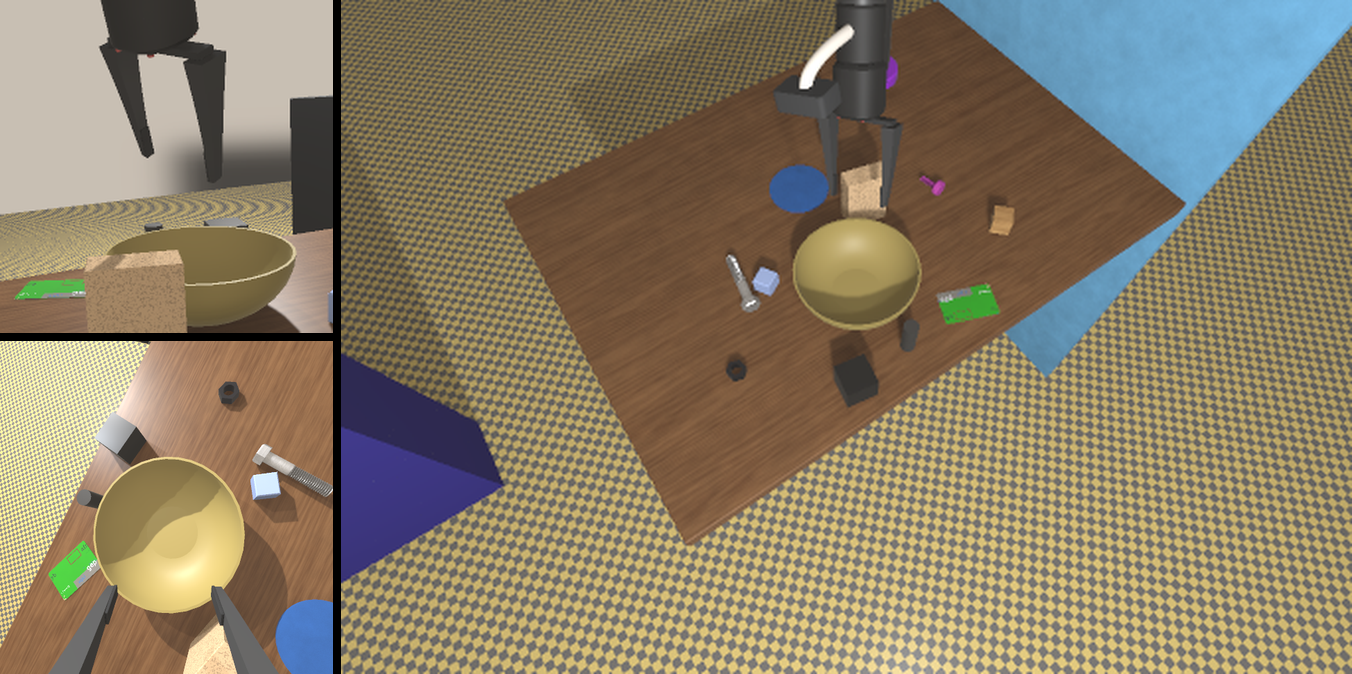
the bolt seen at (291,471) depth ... 27.9 centimetres
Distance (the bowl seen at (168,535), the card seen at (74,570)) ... 16.7 centimetres
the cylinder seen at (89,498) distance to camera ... 29.1 centimetres
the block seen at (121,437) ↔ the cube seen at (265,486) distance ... 20.4 centimetres
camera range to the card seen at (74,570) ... 34.7 centimetres
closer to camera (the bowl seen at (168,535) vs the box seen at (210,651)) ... The box
